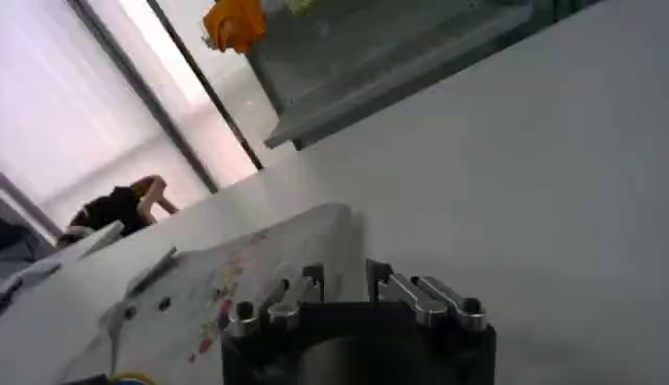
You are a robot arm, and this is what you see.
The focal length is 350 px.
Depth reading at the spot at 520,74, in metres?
0.433 meters
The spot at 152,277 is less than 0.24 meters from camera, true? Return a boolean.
False
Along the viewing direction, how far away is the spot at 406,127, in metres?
0.479 meters
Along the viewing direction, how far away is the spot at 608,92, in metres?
0.304 meters
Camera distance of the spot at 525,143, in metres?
0.303 meters
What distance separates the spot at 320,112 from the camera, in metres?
1.133 meters
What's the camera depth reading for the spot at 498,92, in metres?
0.422 meters
